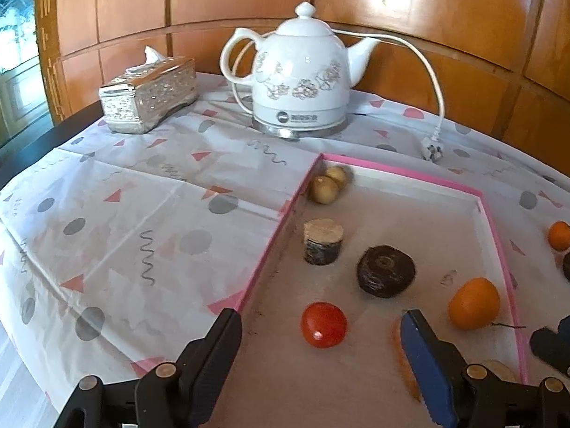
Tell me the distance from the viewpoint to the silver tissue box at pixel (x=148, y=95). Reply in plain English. Maybe 37.1 cm.
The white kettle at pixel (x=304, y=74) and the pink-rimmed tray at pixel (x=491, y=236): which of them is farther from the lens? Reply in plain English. That would be the white kettle.
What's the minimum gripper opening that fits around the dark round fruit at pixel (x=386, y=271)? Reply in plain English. Probably around 4.1 cm.
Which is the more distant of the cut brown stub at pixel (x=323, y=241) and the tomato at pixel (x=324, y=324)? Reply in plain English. The cut brown stub is further away.
